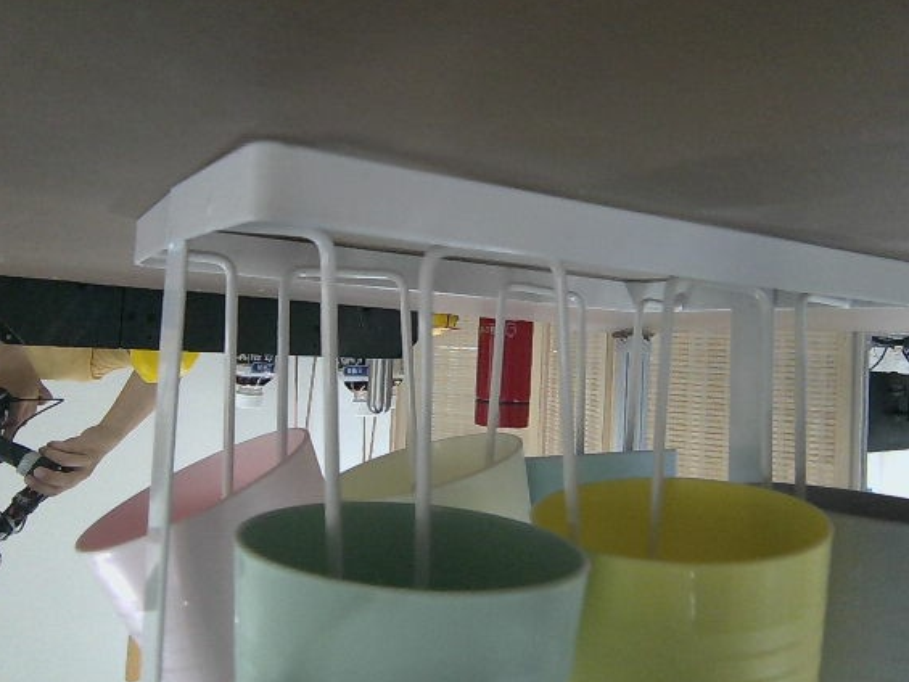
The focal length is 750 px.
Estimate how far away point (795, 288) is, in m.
0.21
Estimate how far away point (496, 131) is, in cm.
12.0
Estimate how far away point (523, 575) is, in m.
0.17
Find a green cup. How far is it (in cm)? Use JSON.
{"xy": [414, 607], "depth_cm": 12.5}
